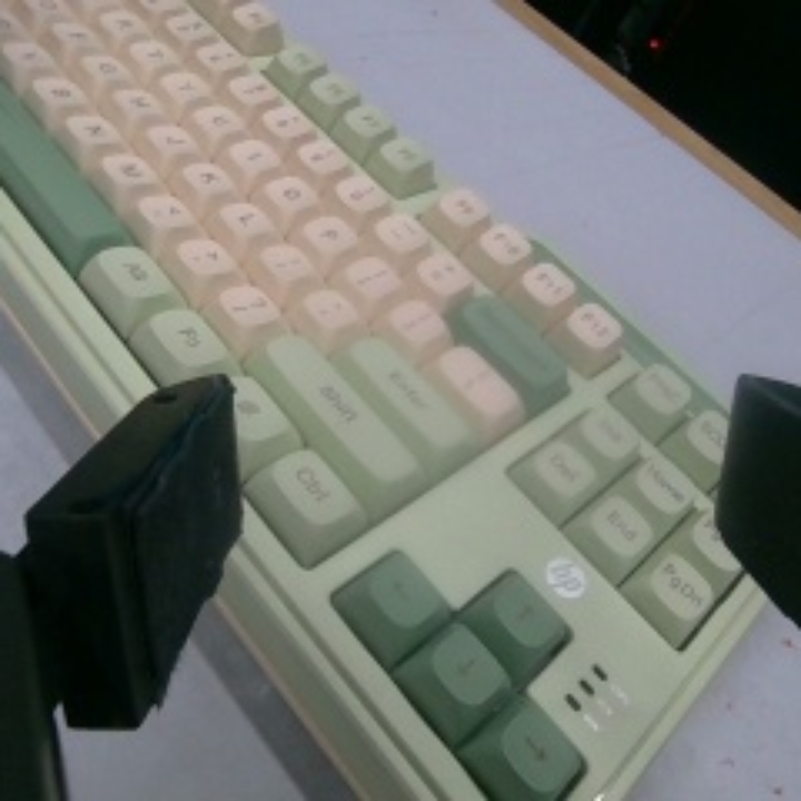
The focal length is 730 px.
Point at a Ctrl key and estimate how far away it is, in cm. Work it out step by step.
Pixel: (298, 492)
Edge pixels: (275, 464), (338, 546)
Apparent size = sqrt((338 - 275)^2 + (546 - 464)^2) = 103 px
Physical size ≈ 2.2 cm
Depth = focal length * physical size / apparent size = 730 * 2.2 / 103 = 15.6 cm
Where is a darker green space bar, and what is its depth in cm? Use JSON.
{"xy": [28, 161], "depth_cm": 18.8}
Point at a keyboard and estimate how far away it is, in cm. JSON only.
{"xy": [488, 599], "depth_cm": 15.3}
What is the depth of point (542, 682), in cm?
14.9
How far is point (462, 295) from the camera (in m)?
0.207
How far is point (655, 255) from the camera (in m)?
0.339
